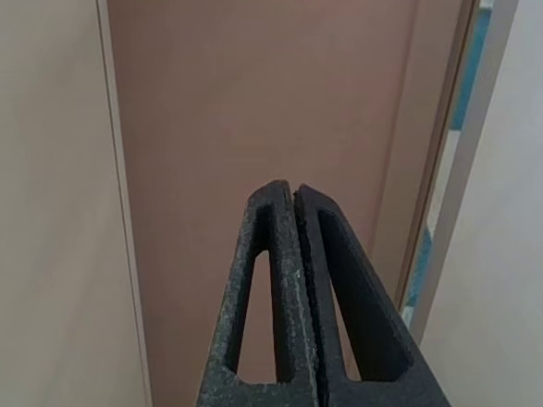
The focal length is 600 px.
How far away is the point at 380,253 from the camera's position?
0.668m

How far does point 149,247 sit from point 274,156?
0.633 feet

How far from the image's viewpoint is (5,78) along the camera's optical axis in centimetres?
33.1

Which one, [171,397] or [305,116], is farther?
[171,397]

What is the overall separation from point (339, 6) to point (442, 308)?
0.322m

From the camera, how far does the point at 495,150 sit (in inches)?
20.88

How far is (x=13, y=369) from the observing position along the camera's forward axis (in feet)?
1.153

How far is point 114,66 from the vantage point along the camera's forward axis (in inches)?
22.71

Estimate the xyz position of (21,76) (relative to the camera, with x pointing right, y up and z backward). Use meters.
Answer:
(-0.150, 0.076, -0.355)

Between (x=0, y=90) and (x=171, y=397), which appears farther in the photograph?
(x=171, y=397)

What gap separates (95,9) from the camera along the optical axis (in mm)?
500

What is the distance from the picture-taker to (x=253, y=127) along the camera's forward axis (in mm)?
611

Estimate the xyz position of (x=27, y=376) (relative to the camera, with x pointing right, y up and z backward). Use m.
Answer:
(-0.157, -0.110, -0.371)

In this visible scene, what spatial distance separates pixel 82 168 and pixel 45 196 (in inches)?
3.16

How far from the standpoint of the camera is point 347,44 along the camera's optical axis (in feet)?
1.837

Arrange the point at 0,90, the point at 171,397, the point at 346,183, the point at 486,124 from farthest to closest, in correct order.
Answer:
1. the point at 171,397
2. the point at 346,183
3. the point at 486,124
4. the point at 0,90

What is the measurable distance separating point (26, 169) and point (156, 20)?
0.243 meters

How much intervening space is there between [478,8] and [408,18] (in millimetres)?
72

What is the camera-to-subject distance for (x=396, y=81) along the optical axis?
57.4 cm

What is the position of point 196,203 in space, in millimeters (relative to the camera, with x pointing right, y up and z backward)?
(-85, -1, -667)

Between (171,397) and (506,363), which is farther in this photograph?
(171,397)

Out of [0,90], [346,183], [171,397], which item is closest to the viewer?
[0,90]

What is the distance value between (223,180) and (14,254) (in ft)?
1.053
